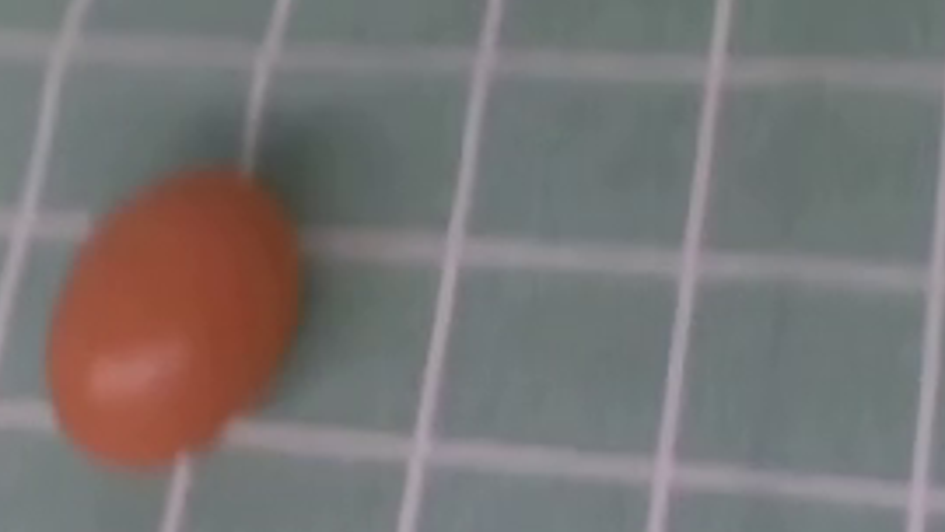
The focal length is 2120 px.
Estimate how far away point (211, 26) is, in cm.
43.9
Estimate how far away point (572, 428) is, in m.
0.388
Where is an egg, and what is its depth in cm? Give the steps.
Position in the image: (180, 302)
Opposite edges: (105, 459), (244, 180)
Span in the image = √((244 − 105)² + (459 − 180)²) = 312 px
Real span ≈ 5.4 cm
Distance = focal length × real span / span in the image = 2120 × 5.4 / 312 = 36.7 cm
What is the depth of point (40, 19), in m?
0.452
